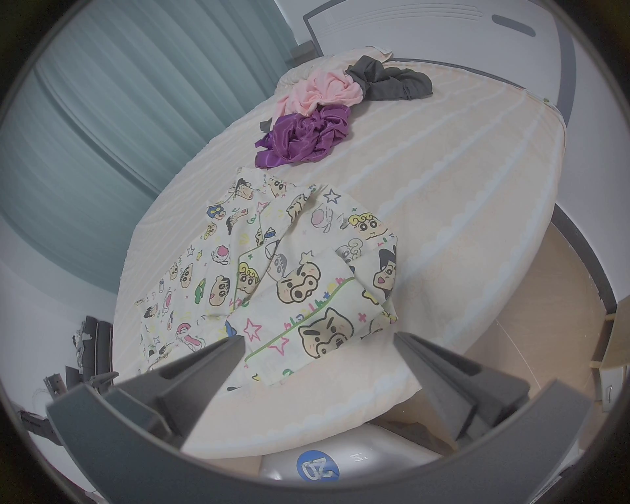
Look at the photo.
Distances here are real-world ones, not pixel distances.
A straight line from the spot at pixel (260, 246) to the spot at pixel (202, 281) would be 0.143 m long.
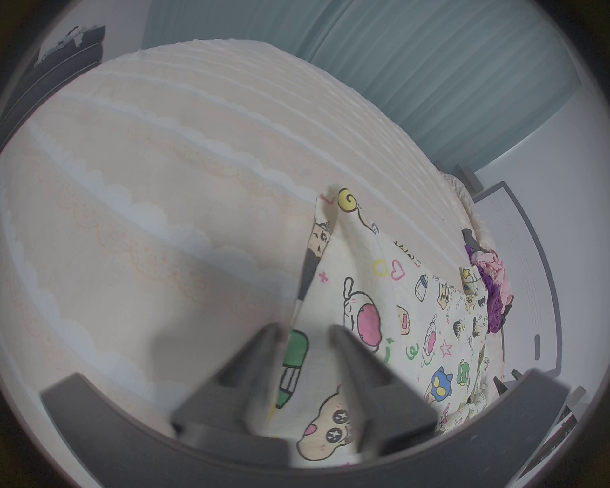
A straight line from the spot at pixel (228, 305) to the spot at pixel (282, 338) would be 0.034 m long.
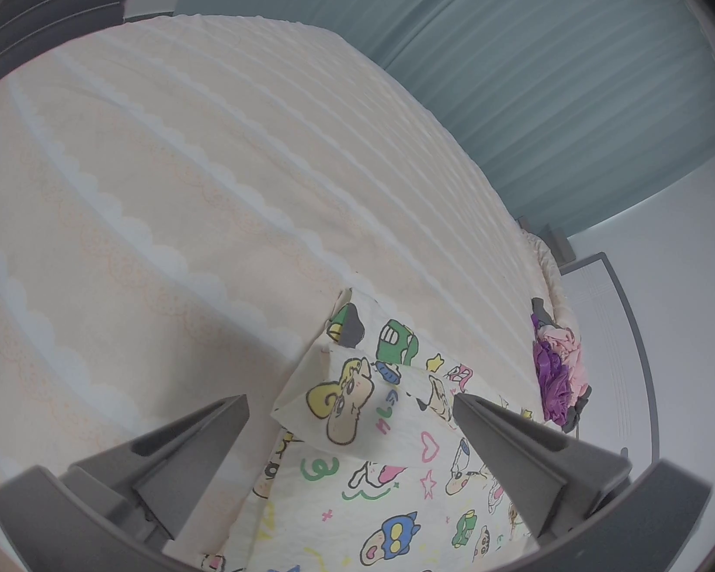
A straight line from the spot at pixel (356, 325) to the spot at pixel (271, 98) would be 0.286 m long.
